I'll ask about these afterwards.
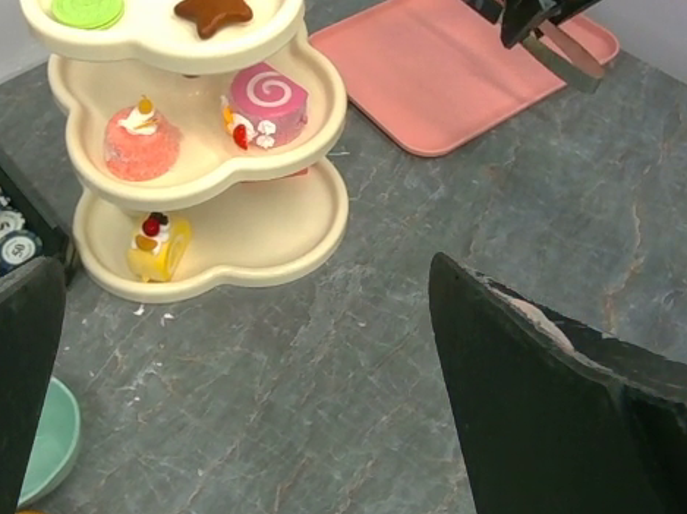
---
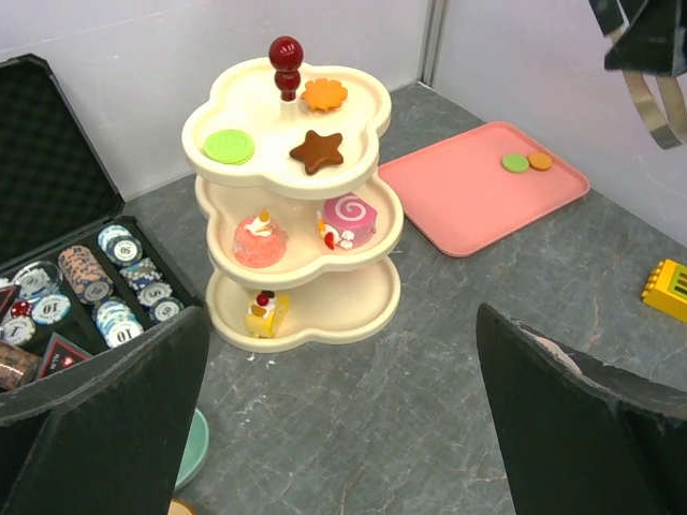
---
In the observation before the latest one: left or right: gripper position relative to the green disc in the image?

right

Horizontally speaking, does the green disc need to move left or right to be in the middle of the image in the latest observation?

right

